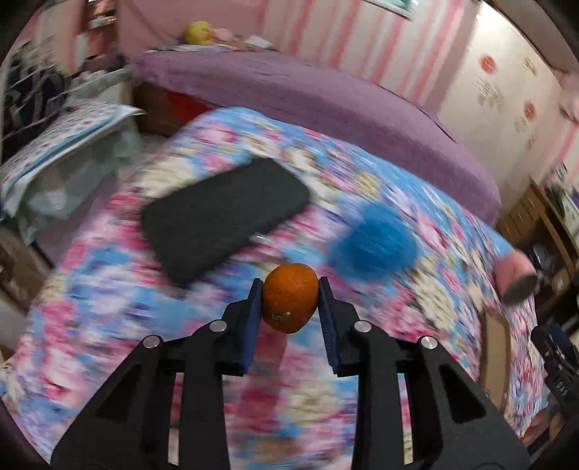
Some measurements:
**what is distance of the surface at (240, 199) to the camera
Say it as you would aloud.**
One hundred eighty-four millimetres

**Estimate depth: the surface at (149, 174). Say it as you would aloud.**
One hundred eighty-nine millimetres

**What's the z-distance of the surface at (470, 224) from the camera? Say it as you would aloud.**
Two hundred eighty-eight millimetres

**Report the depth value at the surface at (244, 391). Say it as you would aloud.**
One hundred six millimetres

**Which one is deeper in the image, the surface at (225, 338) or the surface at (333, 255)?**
The surface at (333, 255)

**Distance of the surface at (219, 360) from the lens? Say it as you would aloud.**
Sixty-one millimetres

